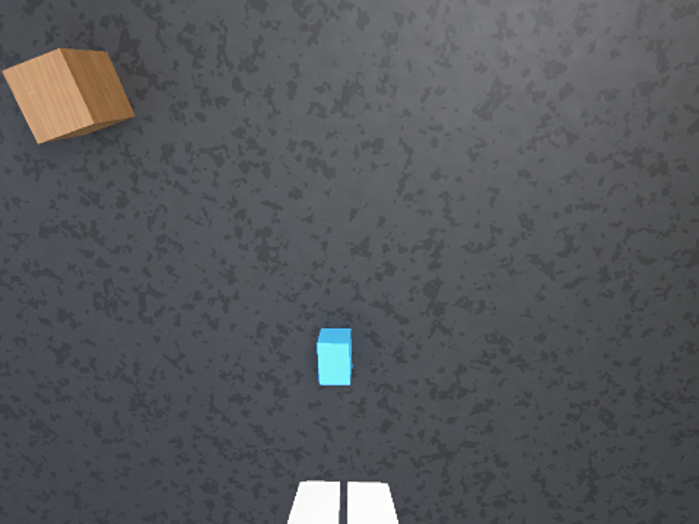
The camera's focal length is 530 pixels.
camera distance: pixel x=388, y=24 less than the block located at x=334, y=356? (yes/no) yes
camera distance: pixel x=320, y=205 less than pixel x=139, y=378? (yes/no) yes
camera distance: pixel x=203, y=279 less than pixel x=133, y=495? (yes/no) yes
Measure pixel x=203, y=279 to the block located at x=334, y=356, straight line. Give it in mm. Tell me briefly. approx 123 mm
